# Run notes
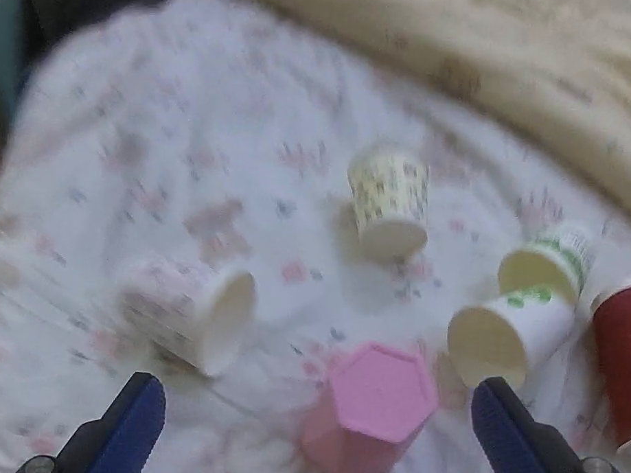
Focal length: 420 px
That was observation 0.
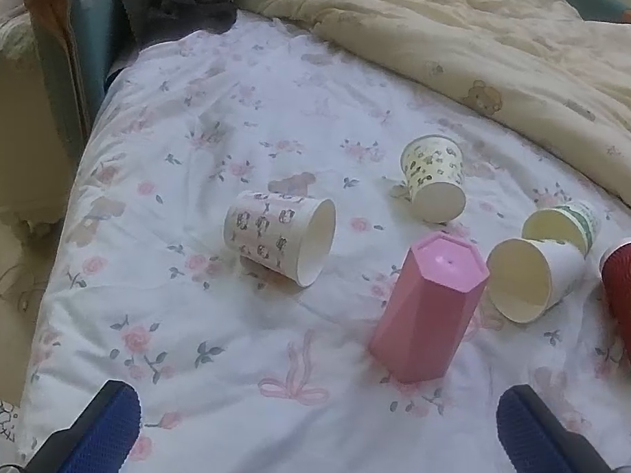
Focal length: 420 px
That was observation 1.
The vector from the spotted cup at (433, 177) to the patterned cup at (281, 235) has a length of 16.8 centimetres.
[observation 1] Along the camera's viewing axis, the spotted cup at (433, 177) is 38.4 centimetres out.
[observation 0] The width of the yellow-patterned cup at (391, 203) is 6.1 centimetres.
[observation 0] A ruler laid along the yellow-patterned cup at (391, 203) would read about 9.6 centimetres.
